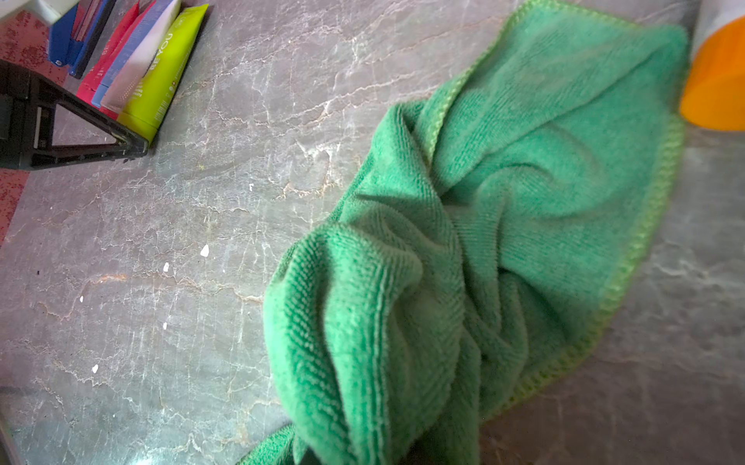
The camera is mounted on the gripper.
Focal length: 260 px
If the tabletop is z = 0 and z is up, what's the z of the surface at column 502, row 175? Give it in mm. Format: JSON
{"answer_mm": 17}
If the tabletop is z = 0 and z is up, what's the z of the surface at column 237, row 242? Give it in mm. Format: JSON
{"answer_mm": 0}
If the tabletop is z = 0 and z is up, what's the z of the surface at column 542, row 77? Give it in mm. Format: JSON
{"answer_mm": 19}
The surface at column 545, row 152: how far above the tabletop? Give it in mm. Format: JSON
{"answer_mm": 17}
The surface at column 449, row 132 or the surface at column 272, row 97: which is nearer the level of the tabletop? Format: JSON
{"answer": "surface at column 272, row 97"}
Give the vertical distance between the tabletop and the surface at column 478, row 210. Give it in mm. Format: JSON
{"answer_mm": 20}
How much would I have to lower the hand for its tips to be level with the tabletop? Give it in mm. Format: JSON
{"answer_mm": 32}
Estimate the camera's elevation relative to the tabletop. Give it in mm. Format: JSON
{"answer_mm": 126}
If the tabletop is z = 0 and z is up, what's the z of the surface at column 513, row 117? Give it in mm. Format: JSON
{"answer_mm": 23}
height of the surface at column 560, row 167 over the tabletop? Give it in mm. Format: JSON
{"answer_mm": 16}
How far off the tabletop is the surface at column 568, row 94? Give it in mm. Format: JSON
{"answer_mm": 20}
